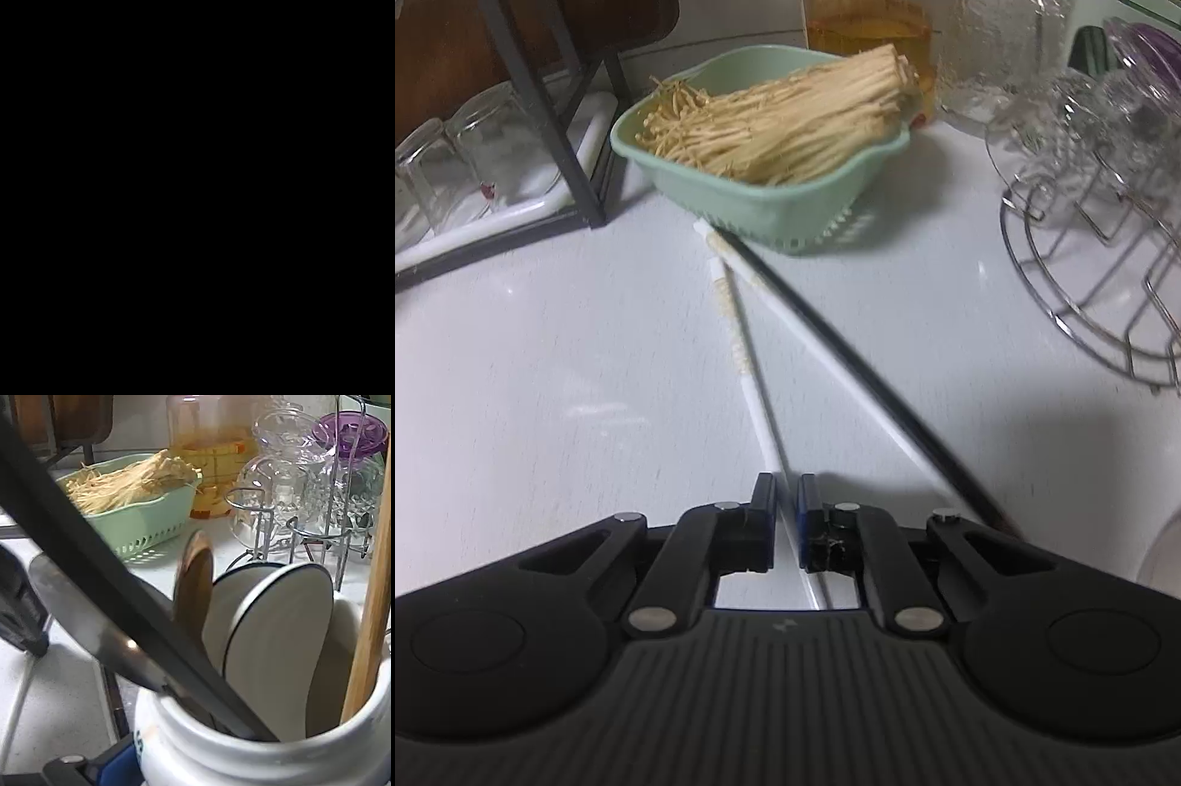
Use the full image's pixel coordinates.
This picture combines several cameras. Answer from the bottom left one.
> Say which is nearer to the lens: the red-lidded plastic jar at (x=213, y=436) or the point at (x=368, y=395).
The point at (x=368, y=395).
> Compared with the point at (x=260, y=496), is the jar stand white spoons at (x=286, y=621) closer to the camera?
Yes.
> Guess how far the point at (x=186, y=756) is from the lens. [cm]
8.5 centimeters.
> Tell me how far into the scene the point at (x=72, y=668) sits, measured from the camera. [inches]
11.2 inches.
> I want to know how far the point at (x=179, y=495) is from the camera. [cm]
36.8 centimeters.
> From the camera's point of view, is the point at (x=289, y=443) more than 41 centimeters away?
No.
